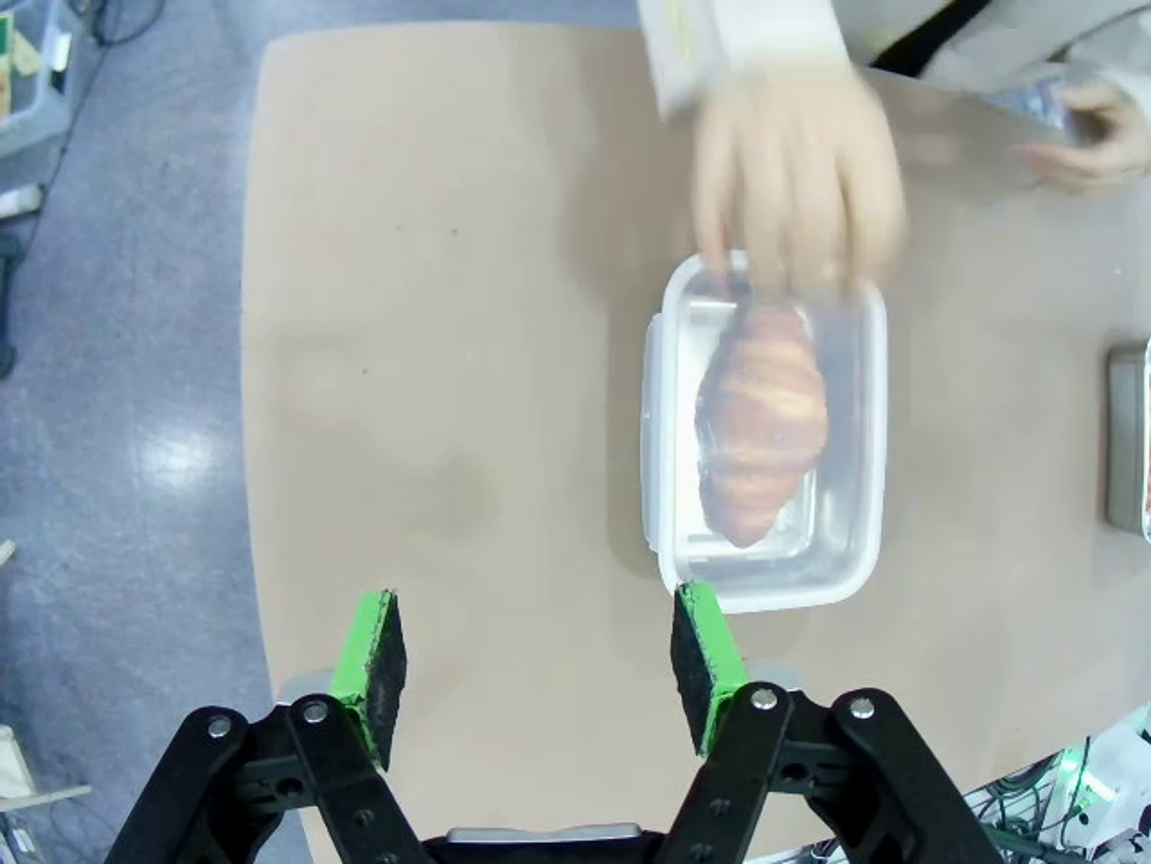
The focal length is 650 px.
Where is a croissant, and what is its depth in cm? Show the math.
Location: (761, 405)
Edges: (696, 426), (826, 426)
Span in pixels = 826 - 696 = 130 px
Physical span ≈ 7.6 cm
Depth = focal length * physical span / span in pixels = 650 * 7.6 / 130 = 38.0 cm
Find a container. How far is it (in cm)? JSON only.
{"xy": [1128, 441], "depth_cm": 41.4}
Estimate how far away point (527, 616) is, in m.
0.383
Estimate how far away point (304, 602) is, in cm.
36.5
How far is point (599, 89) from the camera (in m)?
0.363
